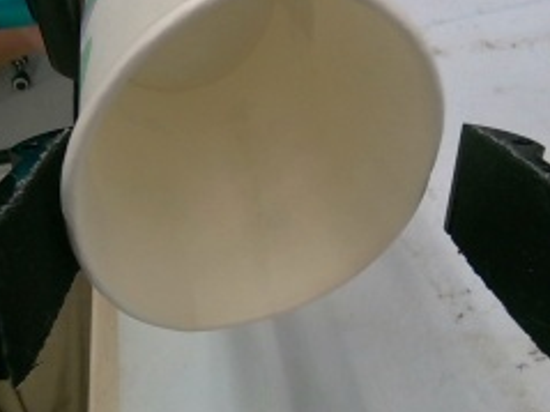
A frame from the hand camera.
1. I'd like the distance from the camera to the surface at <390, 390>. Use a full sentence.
Measured from the camera, the surface at <390, 390> is 0.194 m away.
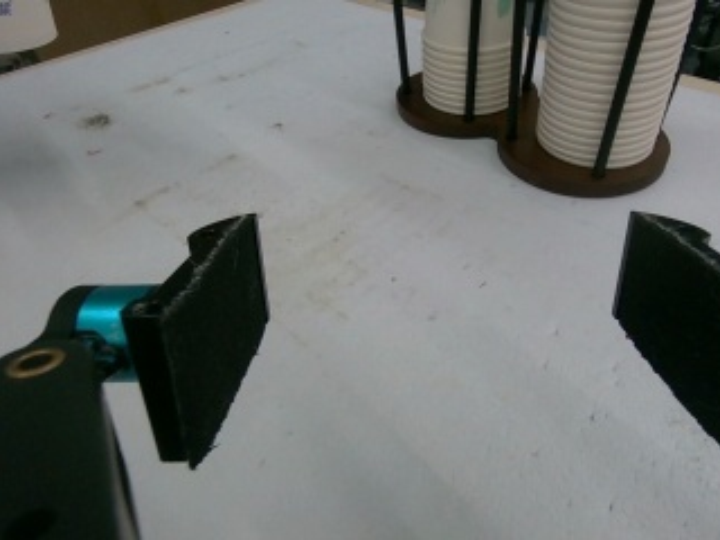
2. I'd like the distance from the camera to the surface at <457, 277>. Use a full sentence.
Measured from the camera, the surface at <457, 277> is 0.242 m away.
